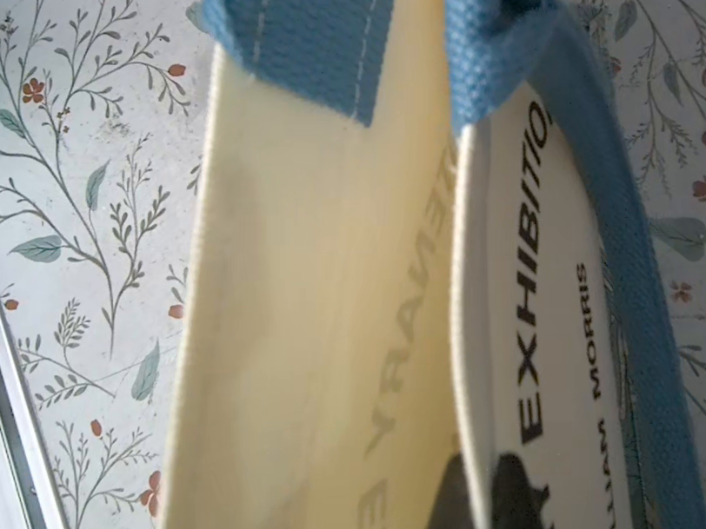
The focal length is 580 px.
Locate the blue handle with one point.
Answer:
(621, 228)

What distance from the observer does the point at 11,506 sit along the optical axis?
1.291 feet

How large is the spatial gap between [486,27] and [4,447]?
15.51 inches

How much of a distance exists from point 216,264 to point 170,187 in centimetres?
30.1

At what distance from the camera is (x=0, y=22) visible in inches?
16.59

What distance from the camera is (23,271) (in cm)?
40.1

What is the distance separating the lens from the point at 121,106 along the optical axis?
1.263 ft

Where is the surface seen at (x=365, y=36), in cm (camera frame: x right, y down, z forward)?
(0.2, -3.3, 8.9)

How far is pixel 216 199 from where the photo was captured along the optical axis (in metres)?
0.082

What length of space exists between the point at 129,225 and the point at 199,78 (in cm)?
8.8

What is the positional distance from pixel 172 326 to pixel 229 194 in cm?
29.5

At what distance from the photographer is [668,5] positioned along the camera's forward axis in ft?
0.878

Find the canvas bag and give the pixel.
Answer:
(404, 228)

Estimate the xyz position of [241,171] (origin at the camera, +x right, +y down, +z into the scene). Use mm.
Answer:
(-14, -12, 83)

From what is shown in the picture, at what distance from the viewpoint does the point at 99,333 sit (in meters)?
0.381

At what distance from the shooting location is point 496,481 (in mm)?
81
